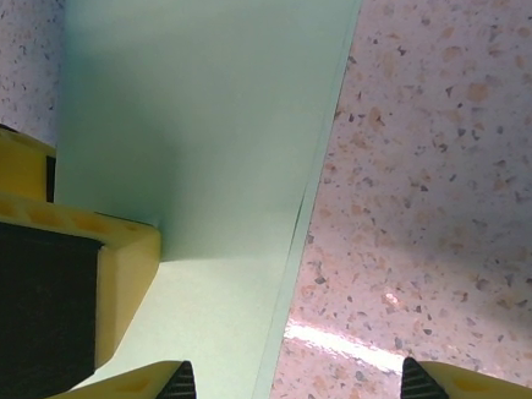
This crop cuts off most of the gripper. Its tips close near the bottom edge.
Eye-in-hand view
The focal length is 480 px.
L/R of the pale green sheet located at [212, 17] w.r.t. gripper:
left
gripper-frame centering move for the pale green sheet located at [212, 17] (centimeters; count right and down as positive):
-2.5, -6.0
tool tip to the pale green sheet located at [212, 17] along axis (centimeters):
8.3
